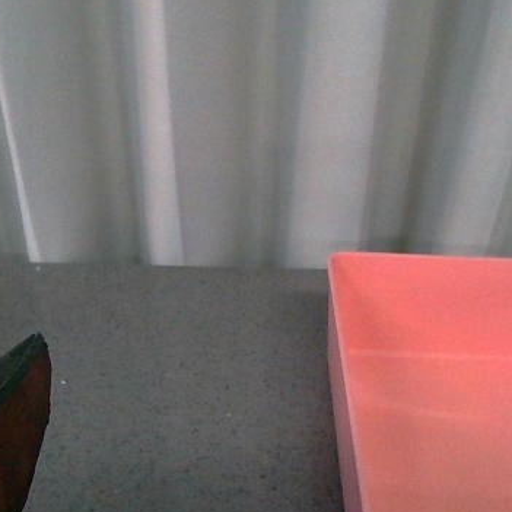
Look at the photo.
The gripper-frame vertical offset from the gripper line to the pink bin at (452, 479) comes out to 31 centimetres down.
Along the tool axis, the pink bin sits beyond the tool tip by 20 centimetres.
